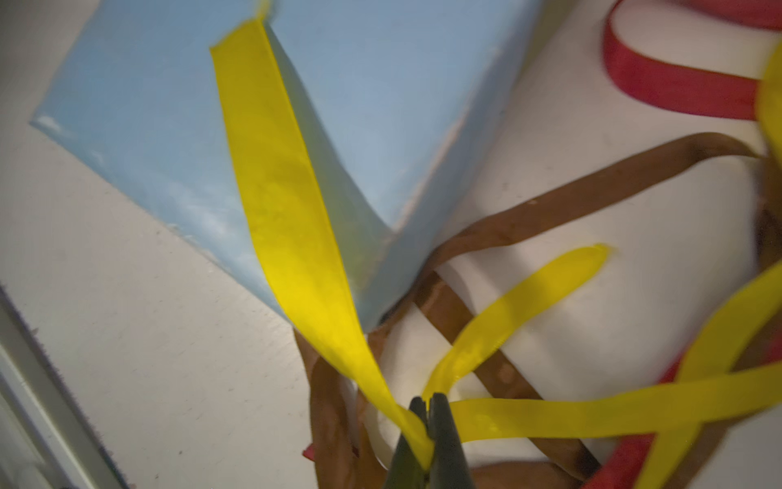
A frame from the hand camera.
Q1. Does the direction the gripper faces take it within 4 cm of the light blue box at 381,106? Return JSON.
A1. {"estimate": false}

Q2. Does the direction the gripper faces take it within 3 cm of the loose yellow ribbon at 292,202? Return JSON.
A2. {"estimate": false}

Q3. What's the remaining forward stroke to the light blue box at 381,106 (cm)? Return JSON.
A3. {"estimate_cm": 3.5}

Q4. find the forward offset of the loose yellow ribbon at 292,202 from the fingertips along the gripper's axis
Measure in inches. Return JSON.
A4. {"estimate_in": 0.6}

